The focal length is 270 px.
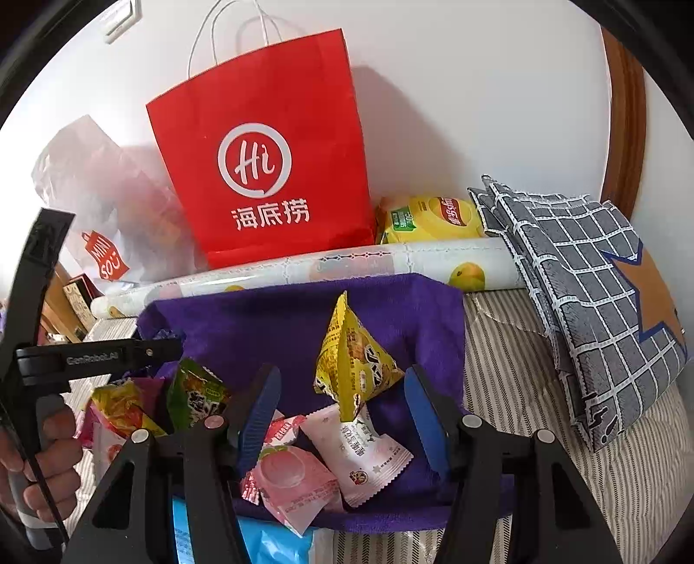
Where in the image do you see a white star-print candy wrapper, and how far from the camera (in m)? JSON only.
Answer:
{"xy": [360, 451], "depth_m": 0.150}

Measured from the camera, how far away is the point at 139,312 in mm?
311

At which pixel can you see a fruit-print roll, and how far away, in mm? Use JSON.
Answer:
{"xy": [433, 260], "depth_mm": 254}

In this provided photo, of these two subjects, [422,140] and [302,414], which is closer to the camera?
[302,414]

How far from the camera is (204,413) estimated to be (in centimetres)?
16.6

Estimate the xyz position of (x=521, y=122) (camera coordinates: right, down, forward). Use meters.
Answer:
(0.259, -0.260, 0.255)

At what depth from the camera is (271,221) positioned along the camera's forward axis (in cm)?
28.8

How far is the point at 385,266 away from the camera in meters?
0.258

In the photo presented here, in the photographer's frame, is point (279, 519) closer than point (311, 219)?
Yes

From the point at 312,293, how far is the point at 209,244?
17.2 cm

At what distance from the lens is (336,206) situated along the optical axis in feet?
0.876

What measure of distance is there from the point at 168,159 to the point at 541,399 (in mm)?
451

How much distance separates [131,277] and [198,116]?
0.252 meters

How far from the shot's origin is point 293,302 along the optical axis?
27.0cm

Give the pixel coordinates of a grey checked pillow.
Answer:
[585,282]

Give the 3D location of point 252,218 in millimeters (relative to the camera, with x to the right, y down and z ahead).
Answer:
(-105, -96, 288)

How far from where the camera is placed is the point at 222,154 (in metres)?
0.232

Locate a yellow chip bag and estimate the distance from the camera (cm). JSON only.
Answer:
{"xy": [429, 217], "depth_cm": 31.4}

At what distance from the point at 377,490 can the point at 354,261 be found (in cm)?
20.3

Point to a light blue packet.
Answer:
(268, 542)

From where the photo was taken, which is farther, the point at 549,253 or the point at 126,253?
the point at 126,253

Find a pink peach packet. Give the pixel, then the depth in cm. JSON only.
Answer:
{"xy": [294, 481], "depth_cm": 11.2}

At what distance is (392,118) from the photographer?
11.33 inches
